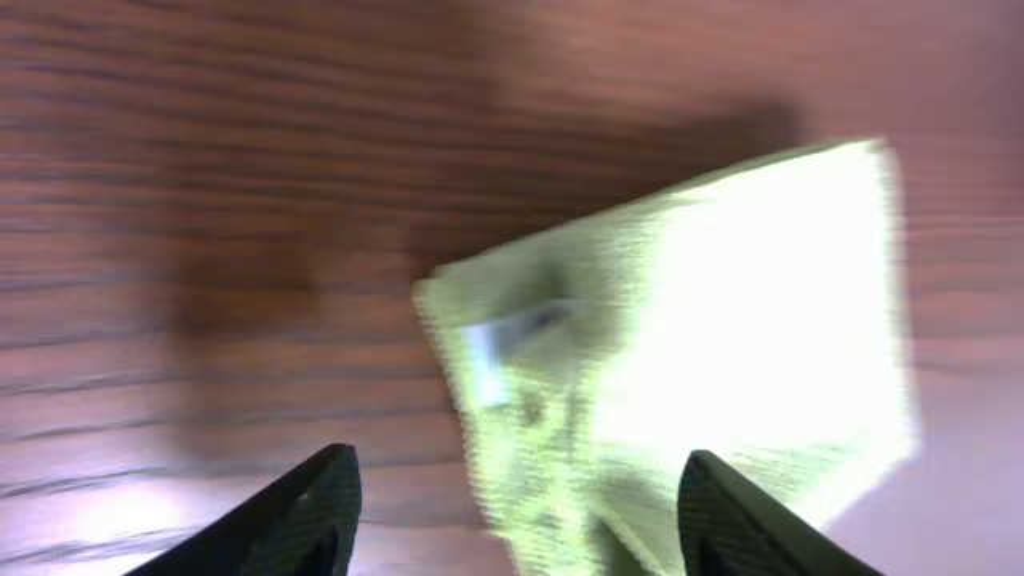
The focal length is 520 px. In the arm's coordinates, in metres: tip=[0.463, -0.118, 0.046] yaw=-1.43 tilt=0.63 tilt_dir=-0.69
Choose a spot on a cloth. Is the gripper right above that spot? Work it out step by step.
Cloth: at (716, 344)
Spot straight below the gripper: (418, 402)
Gap right in the image ≈ 0.084 m
Gap up in the image ≈ 0.014 m
Image right, in the arm's axes = (cos(yaw), sin(yaw)) = (cos(-1.43), sin(-1.43)) = (0.140, -0.990)
Image up, in the arm's axes = (-sin(yaw), cos(yaw)) = (0.990, 0.140)
Move = gap right × image right + gap up × image up = 0.084 × (0.140, -0.990) + 0.014 × (0.990, 0.140) = (0.026, -0.081) m
Target = tip + move = (0.463, -0.118) + (0.026, -0.081) = (0.489, -0.199) m
Distance to move = √(0.026² + (-0.081)²) = 0.085 m
Lined up (within 0.02 m)? 0.085 ≥ 0.02, so no
